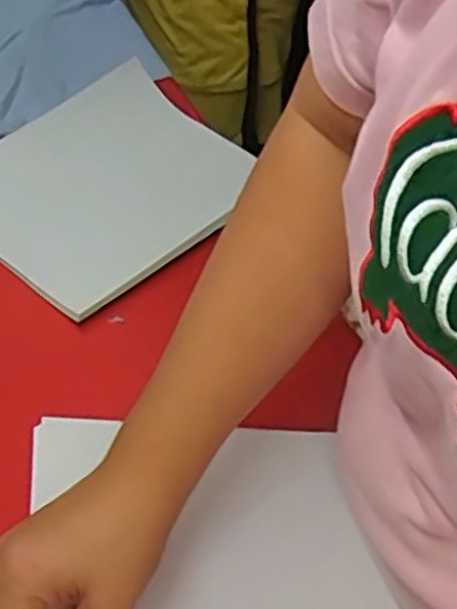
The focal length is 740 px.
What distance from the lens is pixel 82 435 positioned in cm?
48.6

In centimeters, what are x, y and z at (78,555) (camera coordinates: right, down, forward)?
(-7.7, 12.9, 36.3)

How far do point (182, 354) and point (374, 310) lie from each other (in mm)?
154

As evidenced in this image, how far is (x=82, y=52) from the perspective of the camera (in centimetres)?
84.0

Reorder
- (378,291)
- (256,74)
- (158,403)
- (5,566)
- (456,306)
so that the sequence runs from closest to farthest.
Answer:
1. (456,306)
2. (378,291)
3. (5,566)
4. (158,403)
5. (256,74)

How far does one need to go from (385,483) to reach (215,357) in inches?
4.38

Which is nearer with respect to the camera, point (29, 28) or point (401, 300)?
point (401, 300)

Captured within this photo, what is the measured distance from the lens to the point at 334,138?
0.398 metres

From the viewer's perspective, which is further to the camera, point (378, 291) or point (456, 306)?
point (378, 291)

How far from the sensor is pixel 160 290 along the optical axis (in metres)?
0.610

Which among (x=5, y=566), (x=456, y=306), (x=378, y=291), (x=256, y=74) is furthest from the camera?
(x=256, y=74)

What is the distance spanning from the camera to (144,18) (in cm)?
110.7

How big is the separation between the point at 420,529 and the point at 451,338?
132mm

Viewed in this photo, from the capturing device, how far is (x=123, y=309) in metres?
0.592

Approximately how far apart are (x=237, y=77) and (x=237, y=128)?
8.0cm

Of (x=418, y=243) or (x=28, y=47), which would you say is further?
(x=28, y=47)

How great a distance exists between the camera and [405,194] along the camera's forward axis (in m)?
0.249

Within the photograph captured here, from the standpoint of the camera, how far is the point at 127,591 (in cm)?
37.5

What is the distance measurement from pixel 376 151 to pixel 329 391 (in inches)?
10.95

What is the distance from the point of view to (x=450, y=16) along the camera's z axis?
0.738 feet

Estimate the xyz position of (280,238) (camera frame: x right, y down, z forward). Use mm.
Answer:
(27, -34, 409)

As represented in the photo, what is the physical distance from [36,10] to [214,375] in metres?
0.633

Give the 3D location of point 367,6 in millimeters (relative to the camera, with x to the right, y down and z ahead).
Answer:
(56, -120, 328)
